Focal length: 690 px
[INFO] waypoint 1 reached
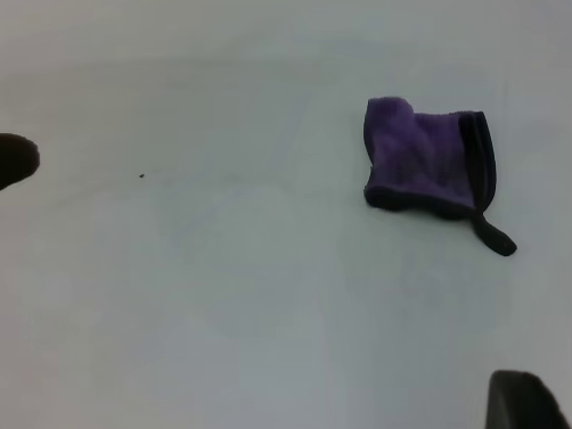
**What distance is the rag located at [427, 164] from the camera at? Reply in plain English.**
Estimated at 0.57 metres.

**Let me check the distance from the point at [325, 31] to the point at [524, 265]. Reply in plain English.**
roughly 0.31 metres

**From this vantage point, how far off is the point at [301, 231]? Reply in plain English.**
I'd estimate 0.56 metres.

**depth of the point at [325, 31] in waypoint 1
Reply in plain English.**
It's 0.69 metres away.

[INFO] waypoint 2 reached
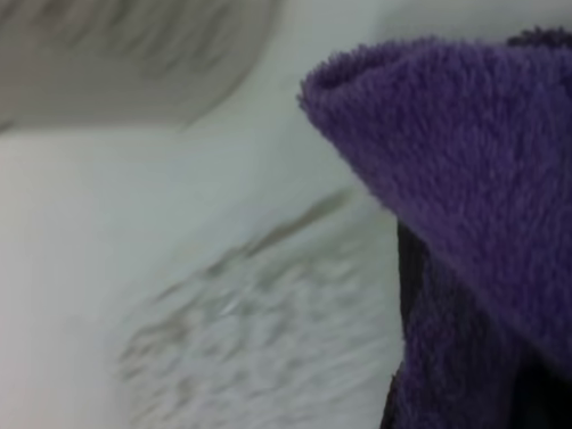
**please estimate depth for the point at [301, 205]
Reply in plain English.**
Around 0.15 metres.

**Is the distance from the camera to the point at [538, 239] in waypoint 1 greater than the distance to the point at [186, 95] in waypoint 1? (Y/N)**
N

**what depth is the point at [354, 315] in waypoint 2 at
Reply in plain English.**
The point at [354, 315] in waypoint 2 sits about 0.15 metres away.

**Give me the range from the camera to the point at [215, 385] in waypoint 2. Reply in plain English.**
Estimated at 0.16 metres.

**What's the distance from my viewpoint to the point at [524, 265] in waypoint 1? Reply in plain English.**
Roughly 0.53 metres.

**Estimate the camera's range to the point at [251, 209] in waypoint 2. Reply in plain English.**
Somewhere near 0.16 metres.

